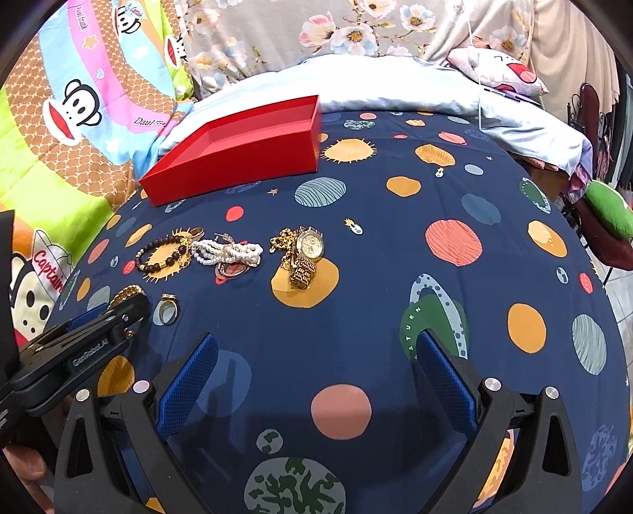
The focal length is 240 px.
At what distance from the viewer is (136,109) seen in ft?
1.54

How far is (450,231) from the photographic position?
0.17 meters

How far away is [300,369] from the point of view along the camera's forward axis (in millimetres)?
126

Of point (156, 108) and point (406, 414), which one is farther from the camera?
point (156, 108)

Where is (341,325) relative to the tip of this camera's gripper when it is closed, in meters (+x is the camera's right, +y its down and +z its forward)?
(0.013, -0.002, 0.009)

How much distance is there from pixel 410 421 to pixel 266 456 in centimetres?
7.5

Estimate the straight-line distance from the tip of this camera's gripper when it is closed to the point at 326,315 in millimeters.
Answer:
18

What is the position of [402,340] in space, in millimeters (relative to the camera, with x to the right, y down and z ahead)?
(47, 41, 126)

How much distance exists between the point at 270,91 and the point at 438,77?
2.065 feet

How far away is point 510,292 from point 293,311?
0.15 m

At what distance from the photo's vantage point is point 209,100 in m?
0.74

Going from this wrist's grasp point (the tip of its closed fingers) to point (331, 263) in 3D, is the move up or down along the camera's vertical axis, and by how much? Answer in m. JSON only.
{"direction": "up", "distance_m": 0.039}

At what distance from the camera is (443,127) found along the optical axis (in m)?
0.32

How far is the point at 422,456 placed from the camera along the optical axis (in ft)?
0.27

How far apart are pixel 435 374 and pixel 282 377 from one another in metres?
0.08

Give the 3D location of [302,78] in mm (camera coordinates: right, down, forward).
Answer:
(-60, -717, 730)

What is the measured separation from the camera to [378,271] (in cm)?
15.9

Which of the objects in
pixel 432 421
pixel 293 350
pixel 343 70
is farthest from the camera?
pixel 343 70

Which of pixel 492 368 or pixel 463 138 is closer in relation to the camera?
pixel 492 368

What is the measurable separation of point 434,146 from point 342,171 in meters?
0.14

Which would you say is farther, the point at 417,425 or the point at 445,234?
the point at 445,234

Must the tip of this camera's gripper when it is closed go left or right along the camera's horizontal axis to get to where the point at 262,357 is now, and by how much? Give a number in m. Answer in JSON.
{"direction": "left", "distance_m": 0.033}

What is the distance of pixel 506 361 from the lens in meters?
0.10

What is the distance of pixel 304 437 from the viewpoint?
0.331 ft

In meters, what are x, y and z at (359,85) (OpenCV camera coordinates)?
(0.105, -0.456, 0.486)

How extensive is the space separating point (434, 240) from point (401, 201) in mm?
52

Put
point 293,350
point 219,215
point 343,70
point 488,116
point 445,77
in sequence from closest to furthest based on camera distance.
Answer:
point 293,350 → point 219,215 → point 488,116 → point 445,77 → point 343,70
